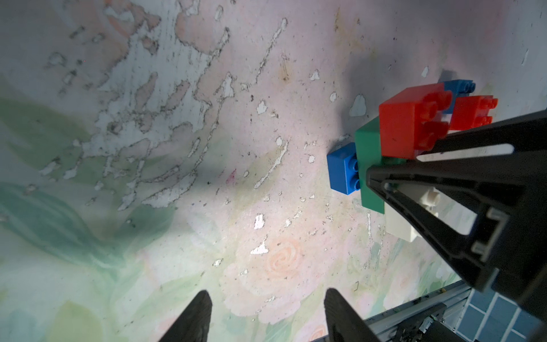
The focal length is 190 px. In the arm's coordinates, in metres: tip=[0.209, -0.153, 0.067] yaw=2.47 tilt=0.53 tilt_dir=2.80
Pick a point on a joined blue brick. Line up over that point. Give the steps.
Joined blue brick: pixel (342, 158)
Going straight down, the gripper lands at: (231, 235)
Error right in the picture ≈ 0.088 m
Error up in the picture ≈ 0.048 m
Picture right, in the arm's axes = (cos(yaw), sin(yaw)) = (cos(2.47), sin(2.47)) = (-0.783, 0.622)
Picture up, in the arm's axes = (-sin(yaw), cos(yaw)) = (-0.622, -0.783)
Move = error right × picture right + error up × picture up = 0.088 × (-0.783, 0.622) + 0.048 × (-0.622, -0.783) = (-0.099, 0.017) m
Target = tip + move = (0.209, -0.153) + (-0.099, 0.017) = (0.110, -0.136) m
Distance to move = √((-0.099)² + 0.017²) = 0.100 m
Lined up before the move (within 0.02 m)? 0.100 ≥ 0.02, so no
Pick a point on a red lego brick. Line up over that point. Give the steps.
Red lego brick: pixel (413, 127)
Going straight down, the gripper lands at: (231, 235)
Error right in the picture ≈ 0.083 m
Error up in the picture ≈ 0.072 m
Picture right, in the arm's axes = (cos(yaw), sin(yaw)) = (cos(2.47), sin(2.47)) = (-0.783, 0.622)
Picture up, in the arm's axes = (-sin(yaw), cos(yaw)) = (-0.622, -0.783)
Move = error right × picture right + error up × picture up = 0.083 × (-0.783, 0.622) + 0.072 × (-0.622, -0.783) = (-0.110, -0.005) m
Target = tip + move = (0.209, -0.153) + (-0.110, -0.005) = (0.099, -0.158) m
Distance to move = √((-0.110)² + (-0.005)²) = 0.110 m
Lined up before the move (within 0.02 m)? 0.110 ≥ 0.02, so no
